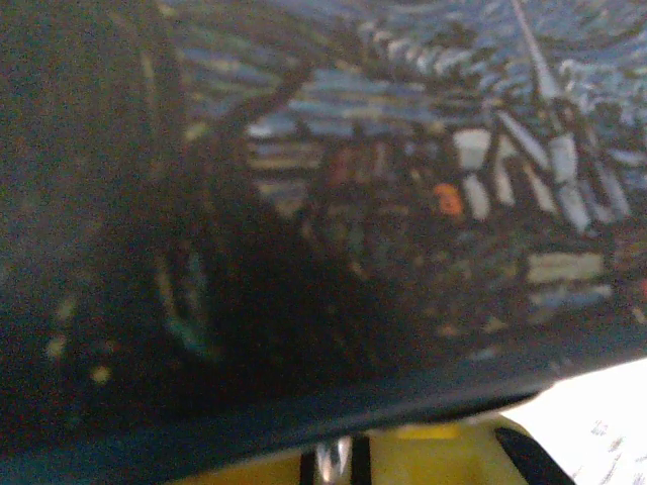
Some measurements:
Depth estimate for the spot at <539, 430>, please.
About 0.117 m
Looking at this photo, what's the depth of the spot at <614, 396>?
About 0.128 m
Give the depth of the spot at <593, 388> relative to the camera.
About 0.127 m
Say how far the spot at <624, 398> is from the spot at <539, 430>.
About 0.038 m
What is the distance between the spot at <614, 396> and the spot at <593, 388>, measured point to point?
About 0.009 m
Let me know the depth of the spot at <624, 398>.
About 0.129 m
